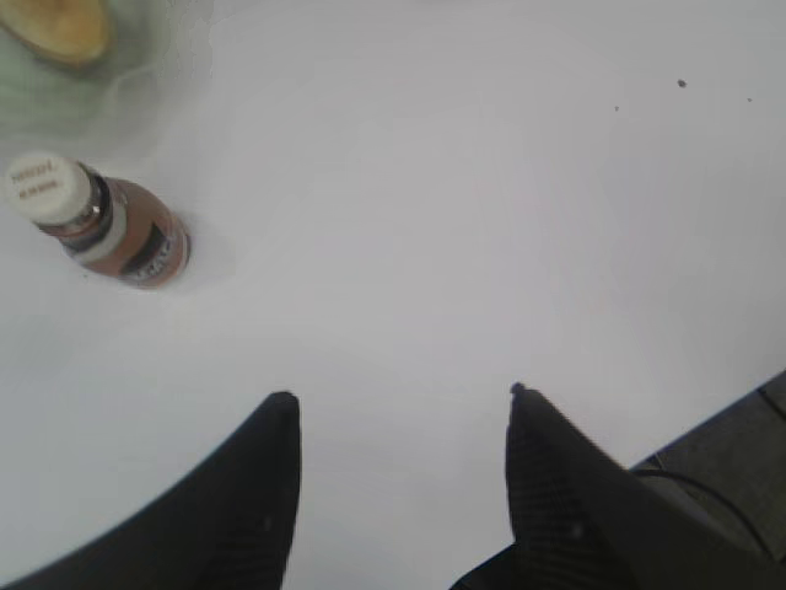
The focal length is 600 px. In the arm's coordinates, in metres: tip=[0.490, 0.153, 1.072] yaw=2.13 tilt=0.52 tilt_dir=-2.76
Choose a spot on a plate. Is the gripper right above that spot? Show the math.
Plate: at (135, 86)
Spot straight below the gripper: (353, 381)
Error right in the picture ≈ -0.161 m
Error up in the picture ≈ 0.210 m
Picture right, in the arm's axes = (cos(yaw), sin(yaw)) = (cos(2.13), sin(2.13)) = (-0.531, 0.848)
Picture up, in the arm's axes = (-sin(yaw), cos(yaw)) = (-0.848, -0.531)
Move = error right × picture right + error up × picture up = -0.161 × (-0.531, 0.848) + 0.210 × (-0.848, -0.531) = (-0.093, -0.248) m
New position = tip + move = (0.490, 0.153) + (-0.093, -0.248) = (0.397, -0.095) m
Distance to move = √((-0.093)² + (-0.248)²) = 0.265 m
Lined up (within 0.02 m)? 0.265 ≥ 0.02, so no
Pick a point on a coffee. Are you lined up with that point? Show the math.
Coffee: at (105, 221)
Spot straight below the gripper: (353, 381)
Error right in the picture ≈ -0.128 m
Error up in the picture ≈ 0.081 m
Picture right, in the arm's axes = (cos(yaw), sin(yaw)) = (cos(2.13), sin(2.13)) = (-0.531, 0.848)
Picture up, in the arm's axes = (-sin(yaw), cos(yaw)) = (-0.848, -0.531)
Move = error right × picture right + error up × picture up = -0.128 × (-0.531, 0.848) + 0.081 × (-0.848, -0.531) = (-0.001, -0.152) m
New position = tip + move = (0.490, 0.153) + (-0.001, -0.152) = (0.489, 0.001) m
Distance to move = √((-0.001)² + (-0.152)²) = 0.152 m
Lined up (within 0.02 m)? 0.152 ≥ 0.02, so no
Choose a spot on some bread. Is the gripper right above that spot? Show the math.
Bread: at (55, 28)
Spot straight below the gripper: (353, 381)
Error right in the picture ≈ -0.192 m
Error up in the picture ≈ 0.218 m
Picture right, in the arm's axes = (cos(yaw), sin(yaw)) = (cos(2.13), sin(2.13)) = (-0.531, 0.848)
Picture up, in the arm's axes = (-sin(yaw), cos(yaw)) = (-0.848, -0.531)
Move = error right × picture right + error up × picture up = -0.192 × (-0.531, 0.848) + 0.218 × (-0.848, -0.531) = (-0.083, -0.279) m
New position = tip + move = (0.490, 0.153) + (-0.083, -0.279) = (0.407, -0.126) m
Distance to move = √((-0.083)² + (-0.279)²) = 0.291 m
Lined up (within 0.02 m)? 0.291 ≥ 0.02, so no
